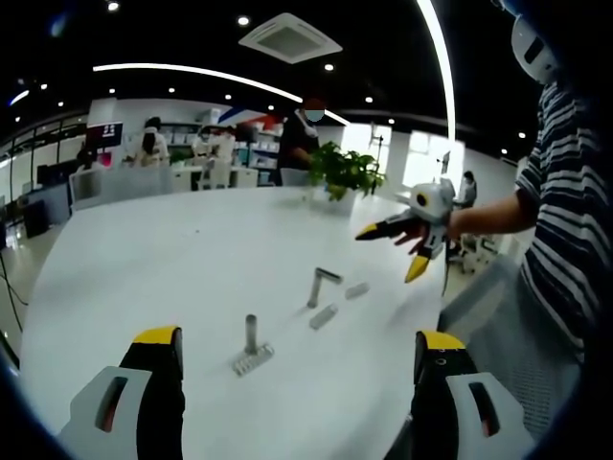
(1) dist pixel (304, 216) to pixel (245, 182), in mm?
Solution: 2663 millimeters
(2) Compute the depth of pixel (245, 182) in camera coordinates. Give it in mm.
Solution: 3160 millimeters
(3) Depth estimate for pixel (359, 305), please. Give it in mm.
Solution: 327 millimeters
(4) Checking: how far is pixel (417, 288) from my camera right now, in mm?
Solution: 392 millimeters
